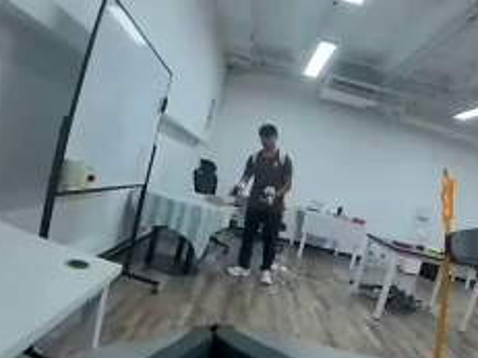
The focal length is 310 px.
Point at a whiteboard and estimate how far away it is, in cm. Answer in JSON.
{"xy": [125, 77], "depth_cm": 156.4}
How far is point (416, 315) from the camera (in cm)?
289.9
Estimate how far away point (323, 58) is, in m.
3.800
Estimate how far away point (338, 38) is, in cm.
398.8
